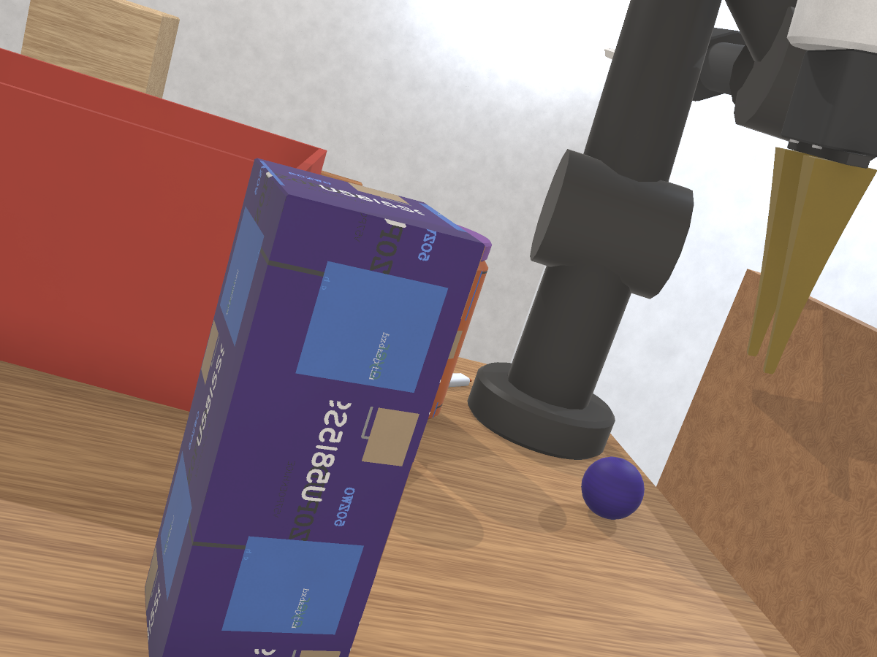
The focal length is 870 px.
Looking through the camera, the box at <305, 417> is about 31 centimetres away.
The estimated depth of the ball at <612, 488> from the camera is 59 centimetres.
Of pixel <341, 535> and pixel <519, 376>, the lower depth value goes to pixel <341, 535>.
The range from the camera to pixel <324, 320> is 30 centimetres.
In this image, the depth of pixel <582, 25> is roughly 374 centimetres.
